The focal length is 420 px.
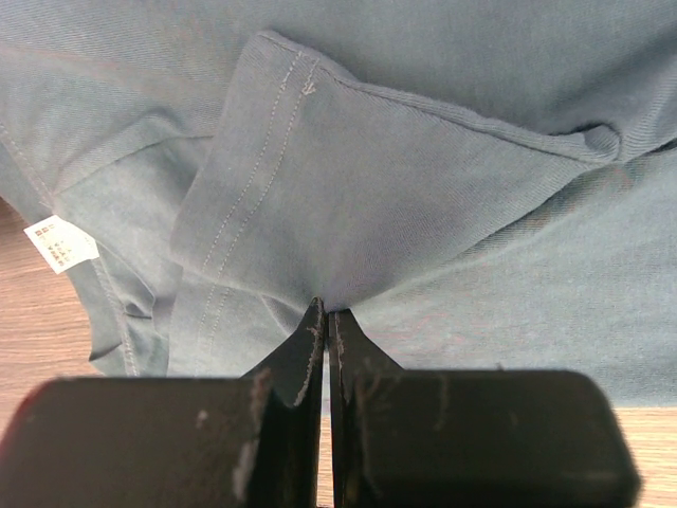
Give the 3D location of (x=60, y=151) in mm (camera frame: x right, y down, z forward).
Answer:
(-121, -46, 179)

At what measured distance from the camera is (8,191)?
0.20 m

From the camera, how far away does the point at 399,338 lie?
0.18 meters

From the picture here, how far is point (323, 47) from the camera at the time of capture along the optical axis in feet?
0.44

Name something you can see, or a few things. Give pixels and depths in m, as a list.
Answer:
- slate blue-grey t-shirt [445, 181]: 0.134 m
- white care label [61, 243]: 0.200 m

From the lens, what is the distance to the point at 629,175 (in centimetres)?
12.4

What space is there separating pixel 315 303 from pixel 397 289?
0.134 feet

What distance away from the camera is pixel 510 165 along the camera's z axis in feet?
0.42

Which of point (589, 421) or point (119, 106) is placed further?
point (119, 106)

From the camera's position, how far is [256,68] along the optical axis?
0.455 feet

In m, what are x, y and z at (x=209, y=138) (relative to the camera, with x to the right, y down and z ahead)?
(-0.050, -0.046, 0.161)

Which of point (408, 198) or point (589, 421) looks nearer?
point (589, 421)

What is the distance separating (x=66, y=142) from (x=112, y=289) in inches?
2.96

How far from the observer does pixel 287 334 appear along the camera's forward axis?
0.607ft

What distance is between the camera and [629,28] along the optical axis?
11.0 cm

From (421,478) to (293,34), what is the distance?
5.49 inches

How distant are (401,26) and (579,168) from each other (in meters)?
0.07

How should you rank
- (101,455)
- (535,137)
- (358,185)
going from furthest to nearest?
(358,185) → (535,137) → (101,455)
